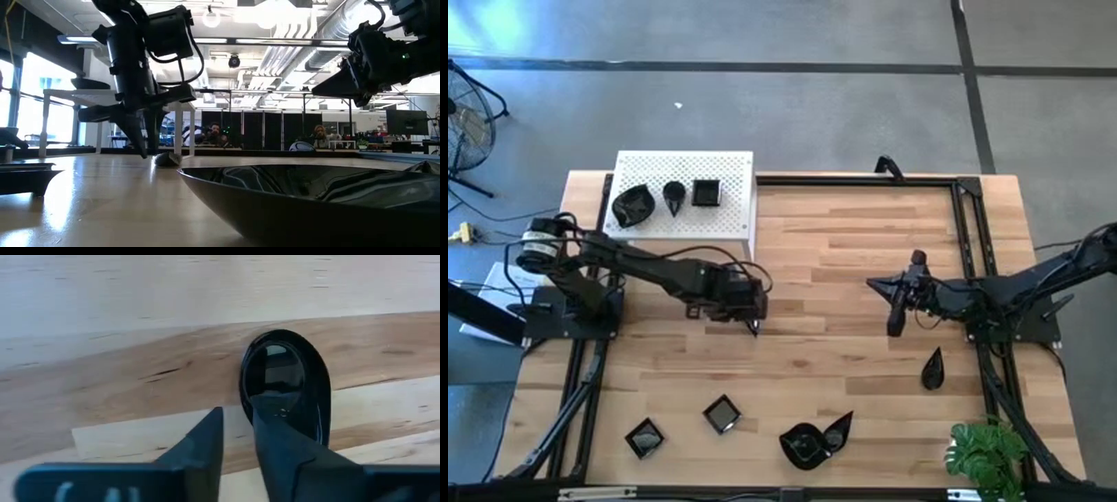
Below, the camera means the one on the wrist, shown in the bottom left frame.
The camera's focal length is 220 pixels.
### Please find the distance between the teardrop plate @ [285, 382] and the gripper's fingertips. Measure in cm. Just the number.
3.3

